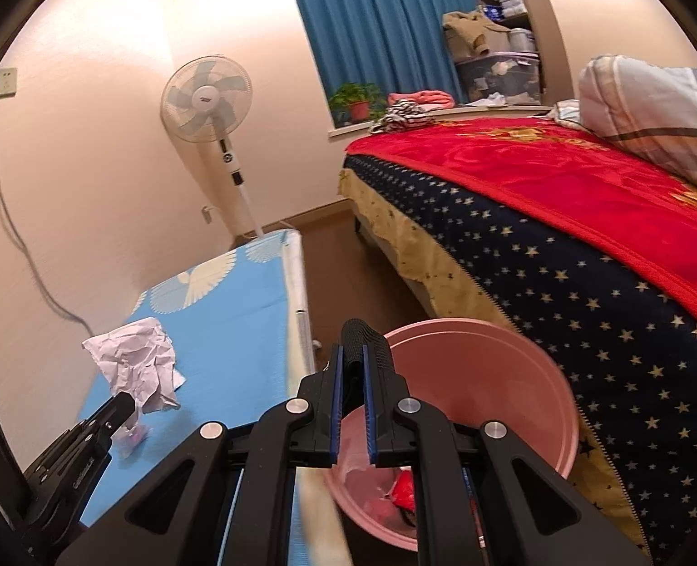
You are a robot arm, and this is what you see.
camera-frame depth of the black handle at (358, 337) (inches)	4.9
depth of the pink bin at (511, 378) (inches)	10.7
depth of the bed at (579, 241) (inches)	6.6
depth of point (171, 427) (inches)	10.1
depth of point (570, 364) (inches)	7.5
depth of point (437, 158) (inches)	17.4
